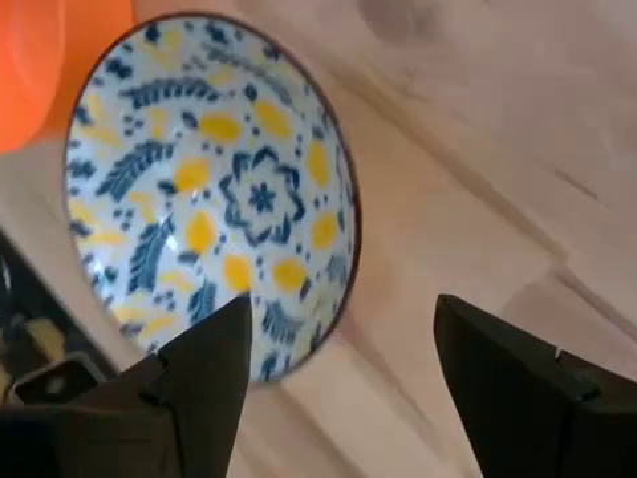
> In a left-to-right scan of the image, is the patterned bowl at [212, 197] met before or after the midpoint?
before
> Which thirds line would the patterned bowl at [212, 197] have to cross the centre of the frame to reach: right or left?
right
